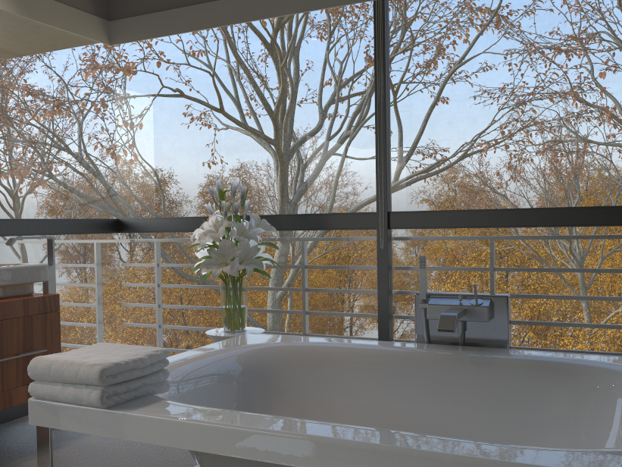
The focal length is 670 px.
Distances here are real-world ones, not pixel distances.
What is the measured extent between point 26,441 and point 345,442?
2232mm

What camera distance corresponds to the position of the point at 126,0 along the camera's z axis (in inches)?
167

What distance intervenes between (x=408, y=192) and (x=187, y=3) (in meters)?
2.21

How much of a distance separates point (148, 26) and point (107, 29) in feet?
1.02

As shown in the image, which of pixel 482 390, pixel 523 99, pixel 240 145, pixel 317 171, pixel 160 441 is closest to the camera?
pixel 160 441

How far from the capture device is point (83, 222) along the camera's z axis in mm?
4073

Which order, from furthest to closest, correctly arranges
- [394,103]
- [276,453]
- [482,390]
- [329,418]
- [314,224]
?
[394,103] → [314,224] → [329,418] → [482,390] → [276,453]

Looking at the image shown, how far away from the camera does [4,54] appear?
9145 mm

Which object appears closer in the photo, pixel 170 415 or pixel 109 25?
pixel 170 415

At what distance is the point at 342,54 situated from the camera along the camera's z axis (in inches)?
227

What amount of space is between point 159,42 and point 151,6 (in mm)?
2880

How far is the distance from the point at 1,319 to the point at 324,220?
1691 millimetres

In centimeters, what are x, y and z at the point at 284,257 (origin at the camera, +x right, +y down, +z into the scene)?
(-67, 60, 1696)

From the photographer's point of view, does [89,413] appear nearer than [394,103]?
Yes

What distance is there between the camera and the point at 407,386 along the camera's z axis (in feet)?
8.81

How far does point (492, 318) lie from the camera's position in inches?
110

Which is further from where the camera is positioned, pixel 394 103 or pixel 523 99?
pixel 394 103

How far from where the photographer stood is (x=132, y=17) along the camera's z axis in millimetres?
4203

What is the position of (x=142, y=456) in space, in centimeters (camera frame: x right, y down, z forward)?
(-75, 100, 298)

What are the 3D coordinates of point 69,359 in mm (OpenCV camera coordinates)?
(-723, 377, 1996)

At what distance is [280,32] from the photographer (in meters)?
16.0

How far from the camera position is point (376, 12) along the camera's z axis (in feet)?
11.6

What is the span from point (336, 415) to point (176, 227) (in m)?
1.85
